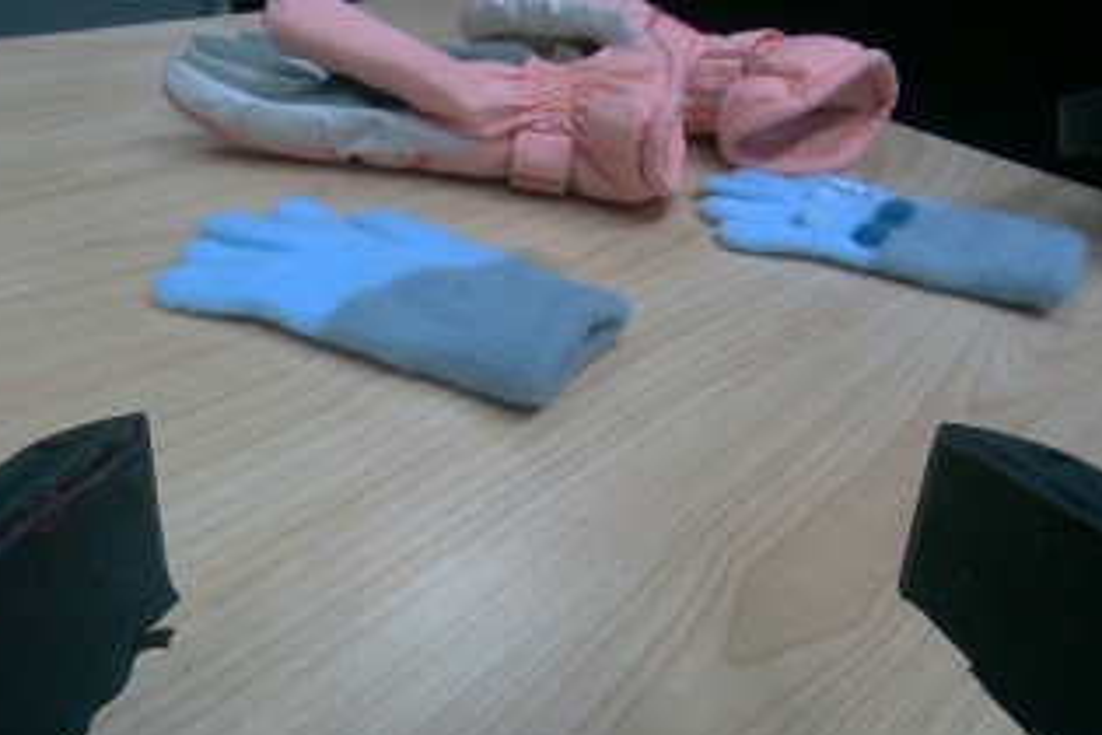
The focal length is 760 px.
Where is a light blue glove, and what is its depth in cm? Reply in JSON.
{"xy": [372, 281], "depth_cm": 22.1}
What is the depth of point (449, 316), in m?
0.208
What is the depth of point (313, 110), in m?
0.289
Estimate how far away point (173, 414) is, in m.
0.187
